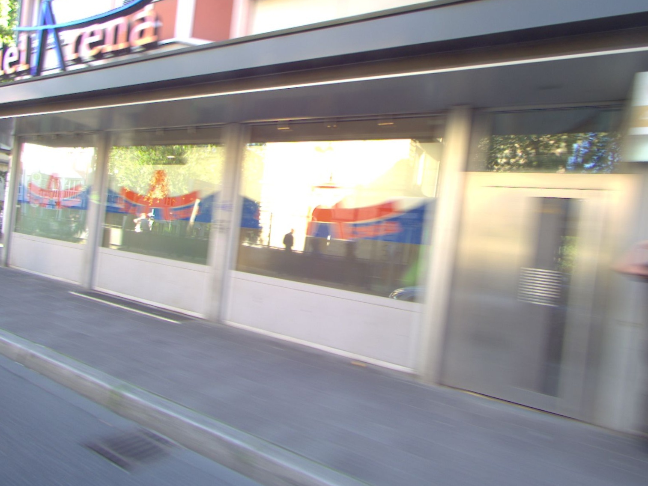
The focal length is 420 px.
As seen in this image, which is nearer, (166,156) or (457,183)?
(457,183)

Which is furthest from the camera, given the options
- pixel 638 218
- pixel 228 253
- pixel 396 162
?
pixel 228 253

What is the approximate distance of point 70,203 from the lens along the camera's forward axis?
8.43 metres

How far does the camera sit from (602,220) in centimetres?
408

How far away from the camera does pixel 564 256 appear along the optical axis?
13.8 ft

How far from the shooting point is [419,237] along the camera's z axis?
5008 millimetres

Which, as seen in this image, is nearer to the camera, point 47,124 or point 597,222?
point 597,222

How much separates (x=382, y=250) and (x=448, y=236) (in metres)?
0.84

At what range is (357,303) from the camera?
17.4 feet

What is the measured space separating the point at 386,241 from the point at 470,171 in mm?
1204

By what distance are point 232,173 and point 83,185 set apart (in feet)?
13.2

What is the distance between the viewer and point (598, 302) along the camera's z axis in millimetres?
4051

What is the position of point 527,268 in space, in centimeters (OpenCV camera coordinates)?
(207, 26, 438)

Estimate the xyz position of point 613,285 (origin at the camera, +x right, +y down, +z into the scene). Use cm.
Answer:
(269, 39, 402)

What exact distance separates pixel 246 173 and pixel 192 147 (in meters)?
2.39

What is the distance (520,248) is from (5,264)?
10683mm

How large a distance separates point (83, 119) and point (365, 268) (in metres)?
5.60

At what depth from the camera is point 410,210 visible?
5131 millimetres

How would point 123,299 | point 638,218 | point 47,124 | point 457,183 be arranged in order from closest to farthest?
1. point 638,218
2. point 457,183
3. point 123,299
4. point 47,124

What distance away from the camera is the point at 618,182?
404 centimetres

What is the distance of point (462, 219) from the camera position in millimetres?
4696

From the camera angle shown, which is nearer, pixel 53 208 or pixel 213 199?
pixel 213 199

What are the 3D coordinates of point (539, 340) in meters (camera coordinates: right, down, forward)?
(2.14, 0.93, 4.26)
